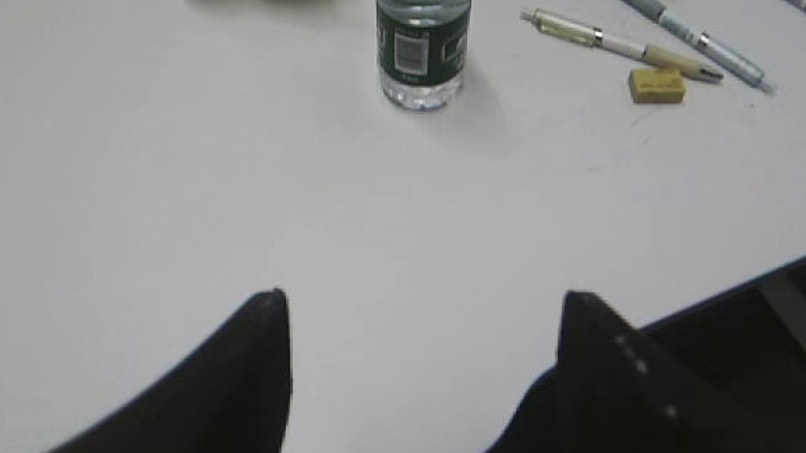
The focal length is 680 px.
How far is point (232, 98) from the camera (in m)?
0.47
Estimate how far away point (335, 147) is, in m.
0.44
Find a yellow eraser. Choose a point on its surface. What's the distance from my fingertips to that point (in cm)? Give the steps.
Where the fingertips would meet: at (423, 357), depth ≈ 12.0 cm
Yellow eraser: at (653, 84), depth ≈ 46.1 cm
Forward = object depth - fingertip depth = 46.1 - 12.0 = 34.1 cm
Right of the fingertips ≈ 16.1 cm
Down from the fingertips ≈ -8.3 cm
Total distance = √(forward² + right² + down²) = √(34.1² + 16.1² + (-8.3)²) = 38.6 cm
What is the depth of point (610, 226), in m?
0.41
